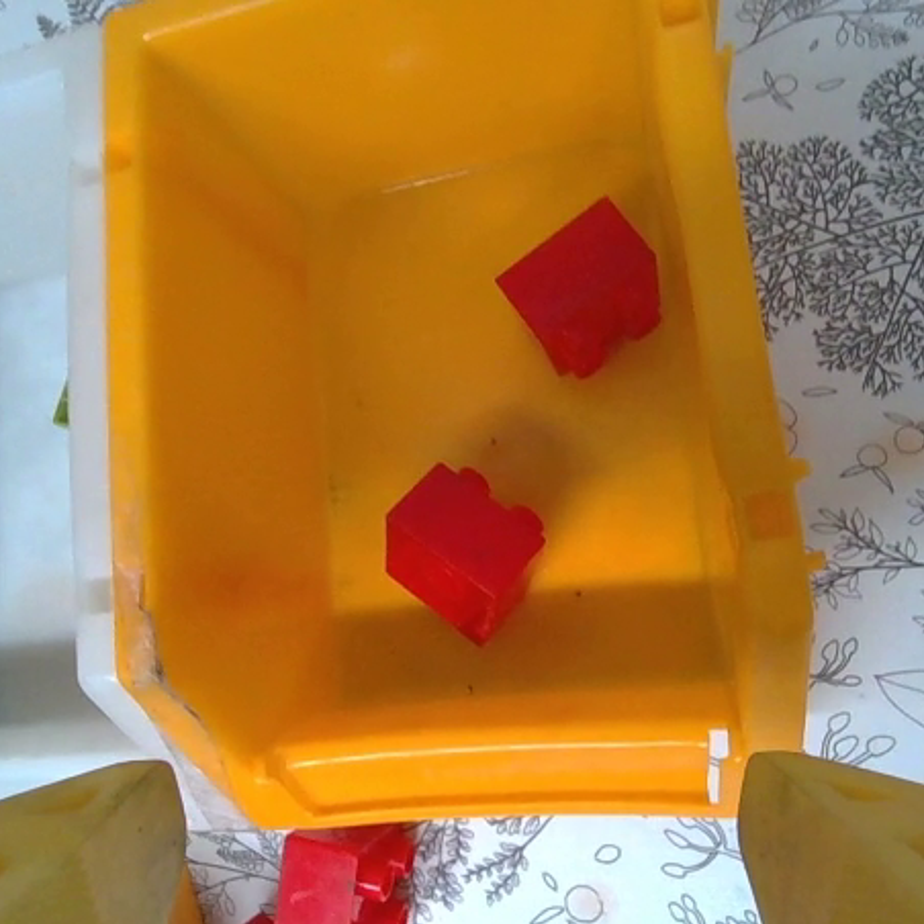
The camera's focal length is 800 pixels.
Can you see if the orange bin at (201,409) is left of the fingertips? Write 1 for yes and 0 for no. 1
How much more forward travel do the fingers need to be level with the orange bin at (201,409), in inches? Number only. 3.6
